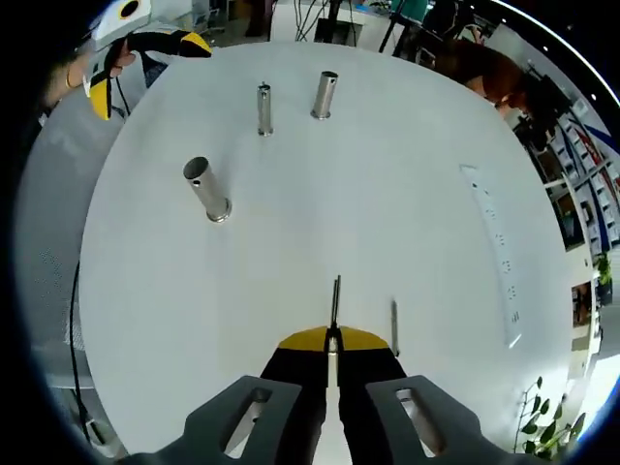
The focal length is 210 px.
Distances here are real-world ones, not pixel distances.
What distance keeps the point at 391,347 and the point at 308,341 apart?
0.110 metres

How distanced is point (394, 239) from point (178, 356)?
0.762 feet

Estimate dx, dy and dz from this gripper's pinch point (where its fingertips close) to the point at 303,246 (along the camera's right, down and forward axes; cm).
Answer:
(-2.1, -5.2, 5.1)

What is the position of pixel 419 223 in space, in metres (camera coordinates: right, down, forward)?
(0.106, -0.014, 0.207)

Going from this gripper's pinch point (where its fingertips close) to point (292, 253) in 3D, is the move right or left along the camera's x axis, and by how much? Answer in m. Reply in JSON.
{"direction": "left", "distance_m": 0.030}

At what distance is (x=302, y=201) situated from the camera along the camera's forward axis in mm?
190

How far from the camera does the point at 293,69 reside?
28.0 centimetres

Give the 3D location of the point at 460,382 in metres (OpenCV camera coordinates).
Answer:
(0.160, 0.171, 0.151)

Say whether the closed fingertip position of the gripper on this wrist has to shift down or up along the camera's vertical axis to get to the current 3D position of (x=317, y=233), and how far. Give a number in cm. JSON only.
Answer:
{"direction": "up", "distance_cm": 6.3}

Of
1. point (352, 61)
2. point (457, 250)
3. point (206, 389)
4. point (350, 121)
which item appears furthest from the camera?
point (352, 61)

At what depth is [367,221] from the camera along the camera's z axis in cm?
19.5

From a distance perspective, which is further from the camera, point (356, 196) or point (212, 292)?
point (356, 196)

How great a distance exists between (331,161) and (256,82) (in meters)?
0.207

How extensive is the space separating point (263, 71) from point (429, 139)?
1.011 feet

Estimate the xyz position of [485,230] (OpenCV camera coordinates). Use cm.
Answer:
(23.5, -0.8, 22.9)

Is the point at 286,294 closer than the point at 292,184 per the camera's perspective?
Yes

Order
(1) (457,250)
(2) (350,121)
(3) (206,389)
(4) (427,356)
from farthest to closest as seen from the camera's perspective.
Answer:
(2) (350,121) > (1) (457,250) > (4) (427,356) > (3) (206,389)

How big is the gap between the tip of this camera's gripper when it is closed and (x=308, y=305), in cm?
3.8

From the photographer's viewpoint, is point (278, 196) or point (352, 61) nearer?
point (278, 196)

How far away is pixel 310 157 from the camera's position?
21.0cm

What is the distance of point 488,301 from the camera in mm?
192

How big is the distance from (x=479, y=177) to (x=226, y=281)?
1.281ft

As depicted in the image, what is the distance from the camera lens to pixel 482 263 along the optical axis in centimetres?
20.8

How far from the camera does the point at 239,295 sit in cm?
15.3

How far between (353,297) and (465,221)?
0.186 metres

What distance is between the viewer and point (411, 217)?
207mm

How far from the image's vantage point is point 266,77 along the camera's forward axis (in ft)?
0.852
